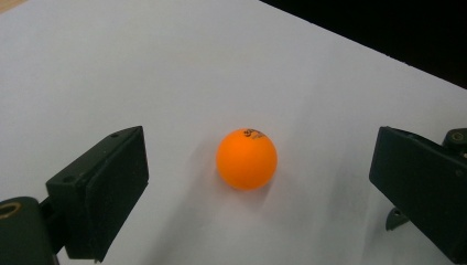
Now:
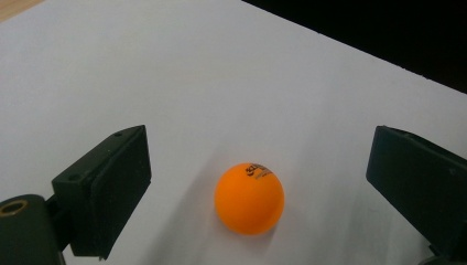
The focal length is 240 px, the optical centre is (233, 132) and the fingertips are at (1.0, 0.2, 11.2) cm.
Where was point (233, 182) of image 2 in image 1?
[233, 143]
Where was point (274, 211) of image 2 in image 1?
[269, 168]
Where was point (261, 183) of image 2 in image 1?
[257, 144]
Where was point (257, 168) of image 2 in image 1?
[253, 131]
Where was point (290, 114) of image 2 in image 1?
[283, 92]
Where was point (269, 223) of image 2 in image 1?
[264, 179]
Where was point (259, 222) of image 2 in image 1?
[255, 178]
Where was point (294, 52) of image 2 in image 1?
[289, 40]
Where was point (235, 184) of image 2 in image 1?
[234, 146]
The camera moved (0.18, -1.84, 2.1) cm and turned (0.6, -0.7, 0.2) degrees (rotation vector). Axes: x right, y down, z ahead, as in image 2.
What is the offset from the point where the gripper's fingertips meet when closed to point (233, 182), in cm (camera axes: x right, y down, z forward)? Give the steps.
Same point in image 1: (233, 143)
Lens distortion: small
With the camera's turn undone = (233, 143) rotated by (-0.6, 0.7, -0.2) degrees = (236, 146)
Shift in y = 146 − 182 = -36 px
Pixels from centre = 146 − 132 = 14 px
Depth = (focal length × move down − pixels from centre × move ahead) / shift = (240 × (-1.84) − 14 × 2.1) / (-36) = (-441.6 − 29.4) / (-36) = -471 / (-36) = 13.1 cm
Right of the camera = (x − centre x) × depth / focal length = (233 − 233) × 13.1 / 240 = 0.0 cm
Down from the camera = (y − centre y) × depth / focal length = (182 − 132) × 13.1 / 240 = 2.7 cm
From the fingertips = (right, down, depth) − fingertips = (0.0, 2.7, 13.1) − (1.0, 0.2, 11.2) = (-1.0, 2.5, 1.9) cm
Between the fingers? no
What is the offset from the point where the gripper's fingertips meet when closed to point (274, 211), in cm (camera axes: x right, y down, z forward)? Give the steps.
Same point in image 1: (269, 168)
Lens distortion: small
With the camera's turn undone = (269, 168) rotated by (-0.6, 0.7, -0.2) degrees = (272, 171)
Shift in y = 171 − 211 = -40 px
Pixels from centre = 171 − 132 = 39 px
Depth = (focal length × move down − pixels from centre × move ahead) / shift = (240 × (-1.84) − 39 × 2.1) / (-40) = (-441.6 − 81.9) / (-40) = -523.5 / (-40) = 13.1 cm
Right of the camera = (x − centre x) × depth / focal length = (274 − 233) × 13.1 / 240 = 2.2 cm
Down from the camera = (y − centre y) × depth / focal length = (211 − 132) × 13.1 / 240 = 4.3 cm
From the fingertips = (right, down, depth) − fingertips = (2.2, 4.3, 13.1) − (1.0, 0.2, 11.2) = (1.2, 4.1, 1.9) cm
Between the fingers? no
